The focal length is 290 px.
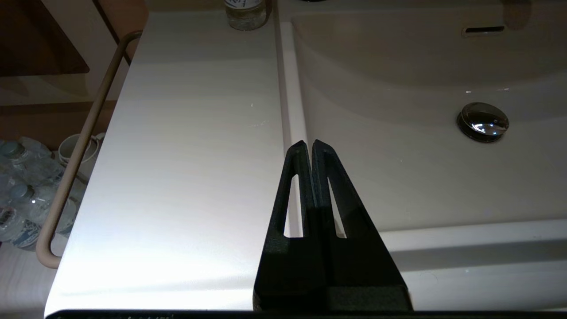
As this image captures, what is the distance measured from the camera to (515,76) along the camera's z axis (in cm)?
45.3

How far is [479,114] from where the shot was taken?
1.397 feet

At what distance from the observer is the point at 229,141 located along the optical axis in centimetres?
34.5

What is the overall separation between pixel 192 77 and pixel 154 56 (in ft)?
0.27

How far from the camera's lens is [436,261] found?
24.4 cm

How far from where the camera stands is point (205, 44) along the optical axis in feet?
1.48

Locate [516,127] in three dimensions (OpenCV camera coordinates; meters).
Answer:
(0.340, -0.053, 0.414)

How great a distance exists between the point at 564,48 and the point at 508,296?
0.42 m

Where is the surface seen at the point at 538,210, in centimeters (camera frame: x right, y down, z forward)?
(30.9, 5.7, 34.3)

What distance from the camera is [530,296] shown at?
24.5 cm

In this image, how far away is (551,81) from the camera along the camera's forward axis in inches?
17.44

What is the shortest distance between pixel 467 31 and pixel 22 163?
0.86 meters

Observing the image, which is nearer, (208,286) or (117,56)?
(208,286)

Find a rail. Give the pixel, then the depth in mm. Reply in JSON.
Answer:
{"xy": [83, 133], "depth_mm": 364}

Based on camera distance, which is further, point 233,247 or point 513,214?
point 513,214

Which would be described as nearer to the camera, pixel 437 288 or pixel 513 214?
pixel 437 288

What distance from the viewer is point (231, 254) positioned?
26.5cm

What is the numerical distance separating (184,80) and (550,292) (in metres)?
0.47
